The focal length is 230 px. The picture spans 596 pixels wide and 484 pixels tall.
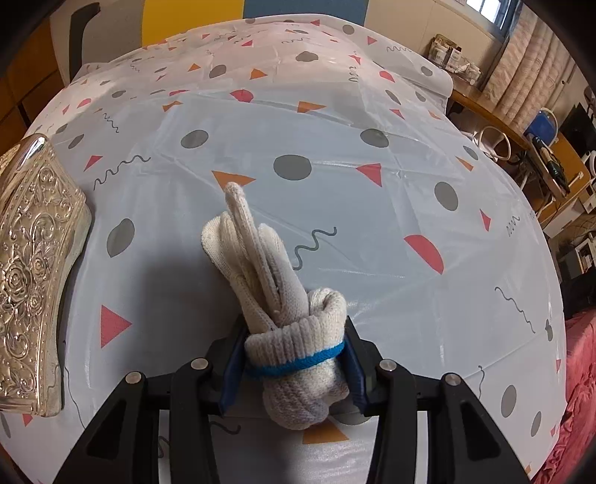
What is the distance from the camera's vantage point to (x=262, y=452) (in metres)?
0.090

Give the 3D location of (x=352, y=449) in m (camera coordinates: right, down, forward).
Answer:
(0.034, 0.108, 0.093)

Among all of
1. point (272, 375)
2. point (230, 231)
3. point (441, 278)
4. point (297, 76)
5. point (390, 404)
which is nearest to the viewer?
point (390, 404)

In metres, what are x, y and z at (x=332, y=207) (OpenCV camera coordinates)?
(0.028, -0.037, 0.159)

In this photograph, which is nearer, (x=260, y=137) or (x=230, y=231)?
(x=230, y=231)

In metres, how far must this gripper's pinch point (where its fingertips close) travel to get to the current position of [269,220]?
0.068

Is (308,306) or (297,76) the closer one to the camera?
(308,306)

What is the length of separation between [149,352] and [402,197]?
216mm

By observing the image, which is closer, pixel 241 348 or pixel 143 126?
pixel 241 348

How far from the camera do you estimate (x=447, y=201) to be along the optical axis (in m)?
0.180

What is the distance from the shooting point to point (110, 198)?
0.144 metres

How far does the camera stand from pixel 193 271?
0.425 ft

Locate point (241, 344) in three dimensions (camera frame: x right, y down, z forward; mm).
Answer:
(-22, 36, 90)

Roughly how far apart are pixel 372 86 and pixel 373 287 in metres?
0.272

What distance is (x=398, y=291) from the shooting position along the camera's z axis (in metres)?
0.137

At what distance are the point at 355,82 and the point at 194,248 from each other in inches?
10.35

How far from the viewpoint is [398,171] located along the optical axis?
18.5 cm

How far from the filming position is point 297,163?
175 mm

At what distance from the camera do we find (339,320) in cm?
9.3

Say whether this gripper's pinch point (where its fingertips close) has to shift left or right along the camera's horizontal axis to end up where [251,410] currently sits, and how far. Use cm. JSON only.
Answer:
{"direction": "left", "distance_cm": 2.3}

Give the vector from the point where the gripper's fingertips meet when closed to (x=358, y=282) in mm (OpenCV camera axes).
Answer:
(39, -23, 8)

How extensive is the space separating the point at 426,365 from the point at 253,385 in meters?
0.107

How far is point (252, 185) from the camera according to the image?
161 mm

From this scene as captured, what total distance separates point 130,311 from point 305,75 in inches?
12.06

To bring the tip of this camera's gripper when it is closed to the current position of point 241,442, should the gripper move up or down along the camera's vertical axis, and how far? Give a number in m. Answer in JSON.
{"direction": "down", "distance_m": 0.061}

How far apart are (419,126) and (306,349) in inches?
12.10

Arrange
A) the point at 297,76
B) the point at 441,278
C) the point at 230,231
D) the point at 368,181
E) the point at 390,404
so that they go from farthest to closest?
the point at 297,76
the point at 368,181
the point at 441,278
the point at 230,231
the point at 390,404
